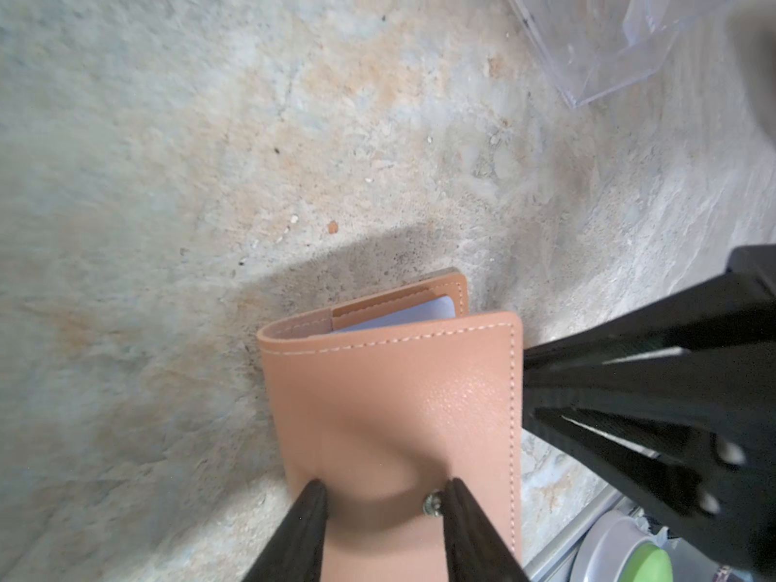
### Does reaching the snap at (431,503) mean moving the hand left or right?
Right.

